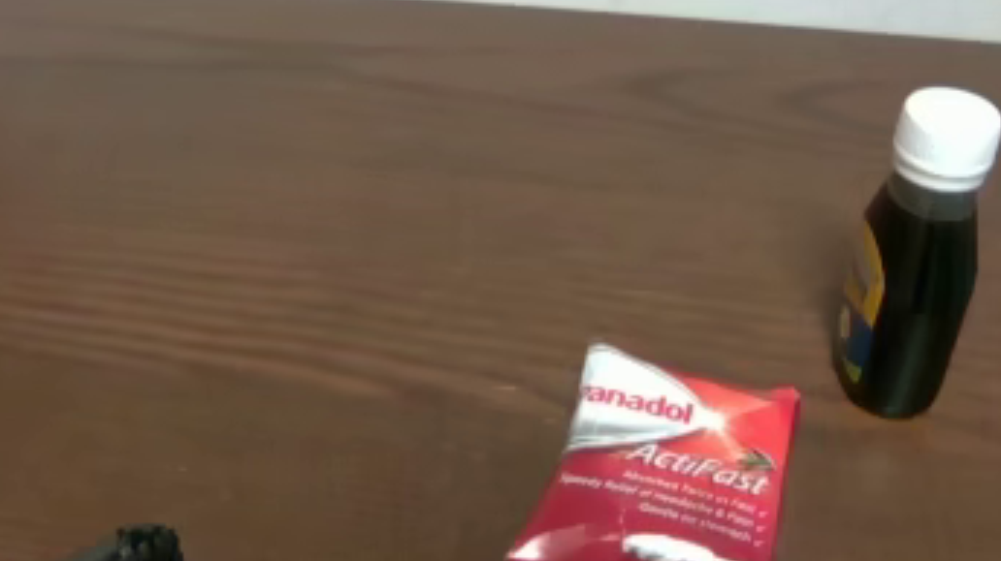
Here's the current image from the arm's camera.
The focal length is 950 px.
Q: For this image, determine the depth of the bottle. (Unit: mm) Reply in plain English.
A: The camera sees the bottle at a depth of 292 mm.
Q: Compared to 20 mm, is the bottle wider? Reply YES or NO.
A: YES.
